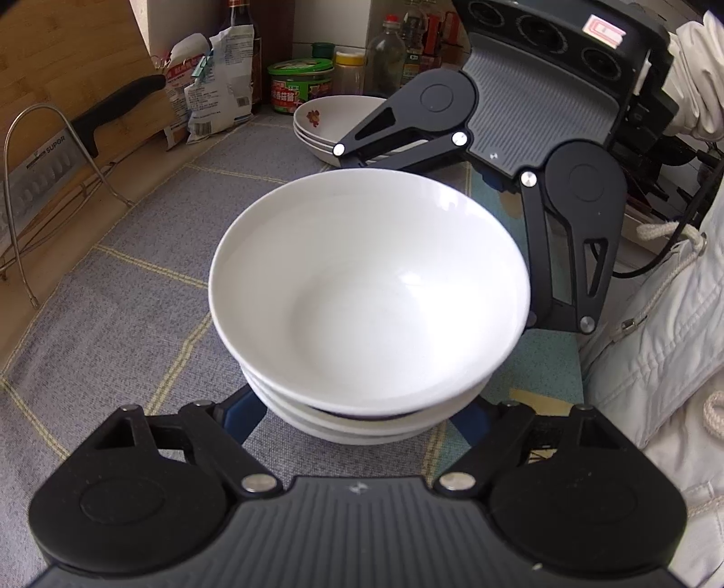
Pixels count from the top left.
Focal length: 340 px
Question: Would you say the surface at x=185, y=379 or the grey checked mat at x=113, y=294 is farther from the camera? Tell me briefly.
Answer: That's the grey checked mat at x=113, y=294.

Question: From the camera, how far is the surface at x=642, y=217? Tell me briefly.
Answer: Close to 0.405 metres.

Question: Straight-line distance, the surface at x=237, y=461 to the grey checked mat at x=113, y=294? Tell me briefly.
Answer: roughly 0.213 metres

Question: What's the camera's distance to the surface at x=237, y=461? Tell me briefly.
Answer: Roughly 0.067 metres.

Question: What depth does the camera see the surface at x=451, y=177 at? Tell me briefly.
Answer: 0.358 metres or so.

Question: Does the surface at x=220, y=258 lie farther from the camera than the surface at x=450, y=303?
Answer: No

